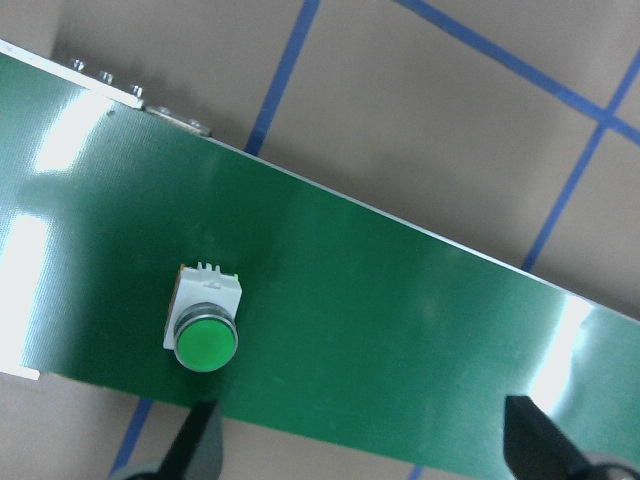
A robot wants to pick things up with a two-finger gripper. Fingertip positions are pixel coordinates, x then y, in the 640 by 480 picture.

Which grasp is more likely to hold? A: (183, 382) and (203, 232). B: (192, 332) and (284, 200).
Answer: A

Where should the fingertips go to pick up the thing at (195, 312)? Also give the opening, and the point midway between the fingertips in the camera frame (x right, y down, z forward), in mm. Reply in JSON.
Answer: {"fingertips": [[151, 300], [258, 320]], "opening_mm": 58, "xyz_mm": [-65, 40, 253]}

